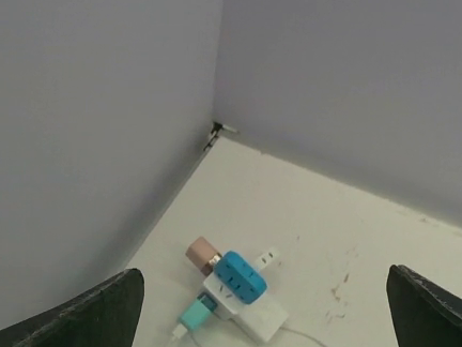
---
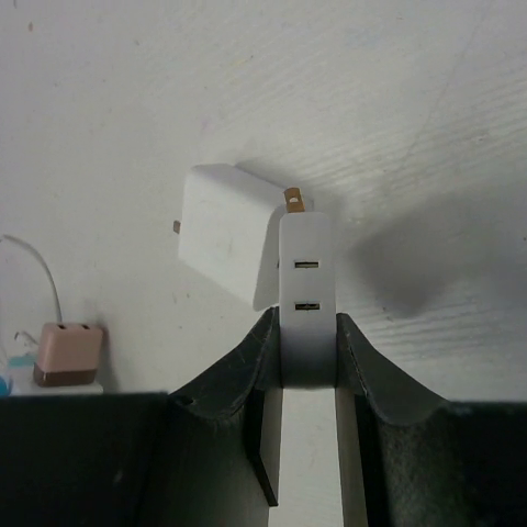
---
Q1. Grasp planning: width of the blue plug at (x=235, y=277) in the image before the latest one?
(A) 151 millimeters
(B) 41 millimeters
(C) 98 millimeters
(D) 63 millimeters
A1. (D)

